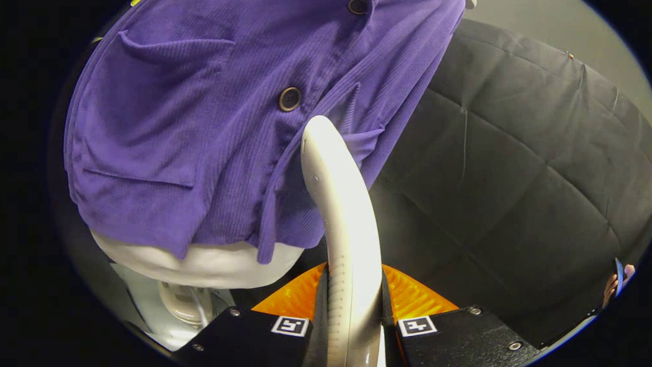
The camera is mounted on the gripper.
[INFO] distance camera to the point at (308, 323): 6.7 cm.
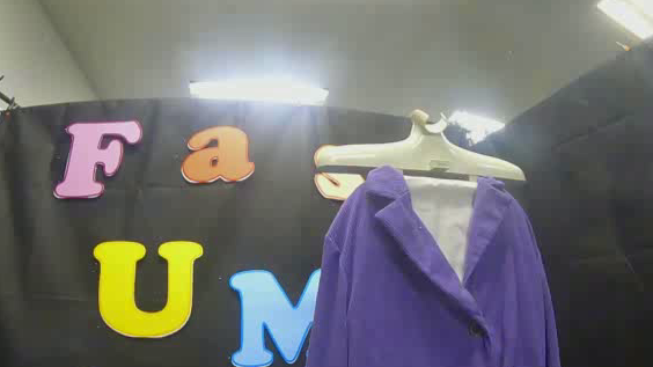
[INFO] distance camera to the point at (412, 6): 218.6 cm.
